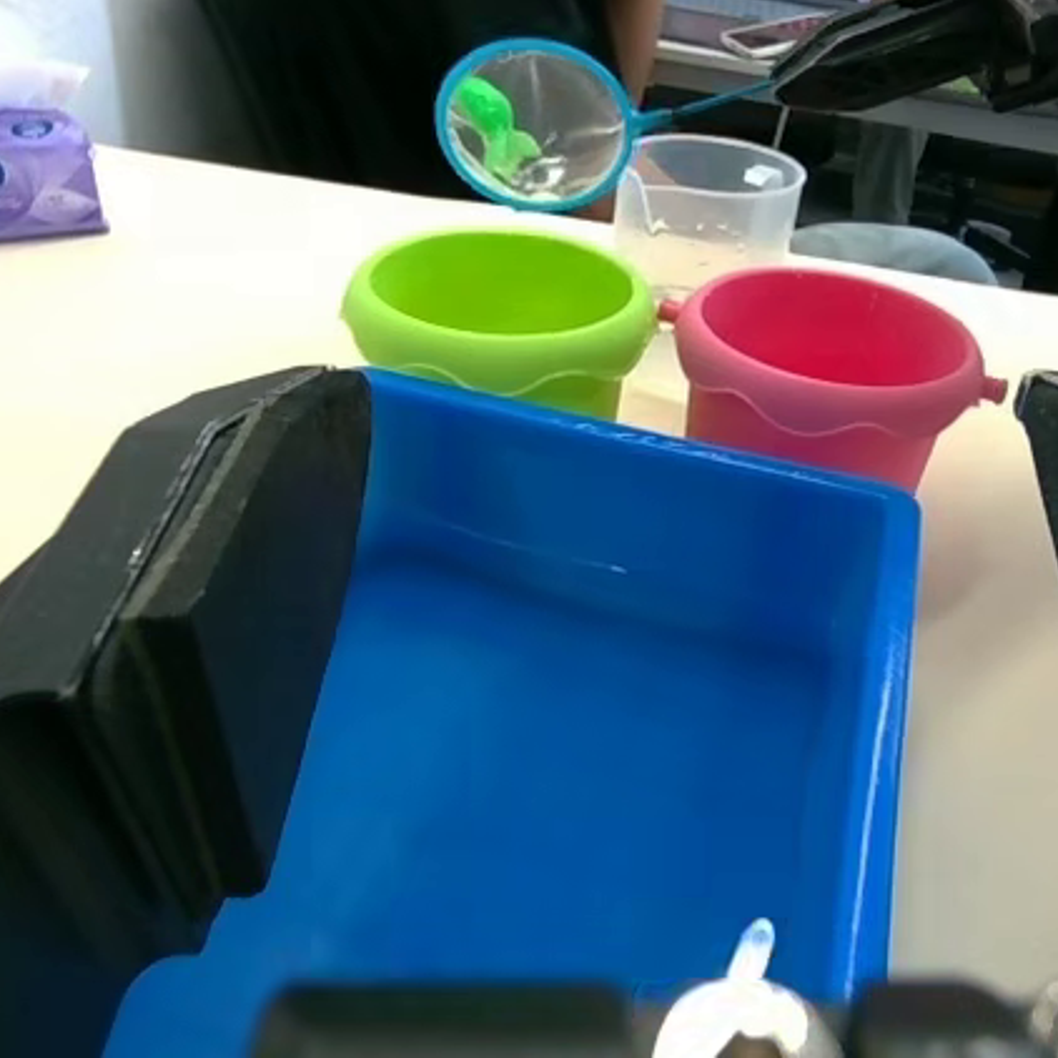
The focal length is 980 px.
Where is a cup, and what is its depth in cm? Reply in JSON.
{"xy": [522, 317], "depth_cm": 44.3}
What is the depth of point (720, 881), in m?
0.25
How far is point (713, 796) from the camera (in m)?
0.27
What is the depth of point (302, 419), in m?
0.08
